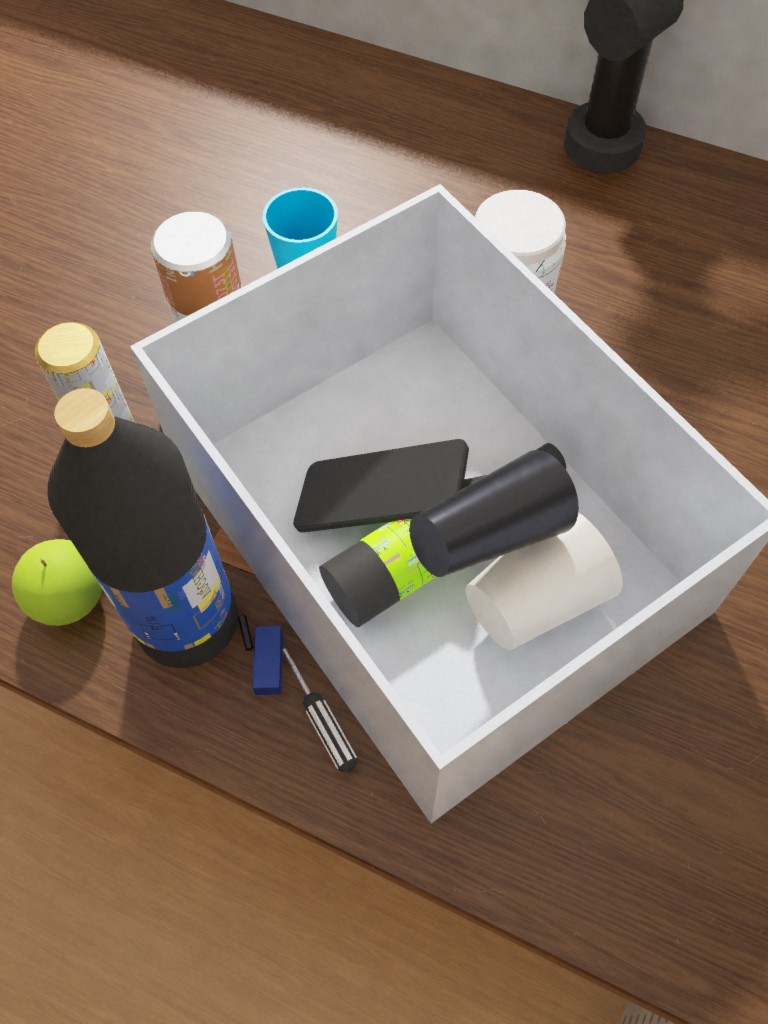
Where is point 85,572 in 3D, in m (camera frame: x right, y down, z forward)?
(-0.243, 0.049, 0.780)

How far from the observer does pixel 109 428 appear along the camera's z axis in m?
0.552

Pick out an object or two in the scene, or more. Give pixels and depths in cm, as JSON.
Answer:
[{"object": "cup", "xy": [544, 585], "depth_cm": 74.1}]

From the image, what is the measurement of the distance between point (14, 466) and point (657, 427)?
0.576m

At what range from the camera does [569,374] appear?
797 mm

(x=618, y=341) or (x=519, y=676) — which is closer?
(x=519, y=676)

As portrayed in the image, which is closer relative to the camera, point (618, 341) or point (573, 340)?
point (573, 340)

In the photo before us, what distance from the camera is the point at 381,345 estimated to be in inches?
37.25

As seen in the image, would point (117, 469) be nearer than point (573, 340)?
Yes

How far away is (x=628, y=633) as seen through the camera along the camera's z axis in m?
0.631

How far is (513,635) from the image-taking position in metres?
0.741

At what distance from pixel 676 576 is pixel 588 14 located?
0.555 metres

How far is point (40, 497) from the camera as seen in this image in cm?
87.7

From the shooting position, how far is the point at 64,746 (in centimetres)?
158.1

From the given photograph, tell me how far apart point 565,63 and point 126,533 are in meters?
0.805

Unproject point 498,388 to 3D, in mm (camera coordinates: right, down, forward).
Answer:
(110, -119, 923)

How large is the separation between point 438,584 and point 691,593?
0.763ft

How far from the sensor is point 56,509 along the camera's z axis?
1.959ft
